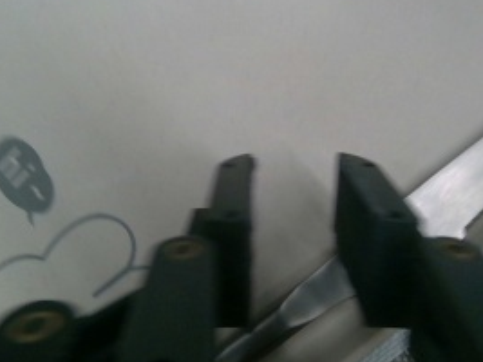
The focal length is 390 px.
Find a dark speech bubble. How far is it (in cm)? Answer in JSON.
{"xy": [22, 178], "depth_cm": 14.2}
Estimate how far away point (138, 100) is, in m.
0.141
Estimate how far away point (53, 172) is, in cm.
14.1
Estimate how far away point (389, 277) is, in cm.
7.5
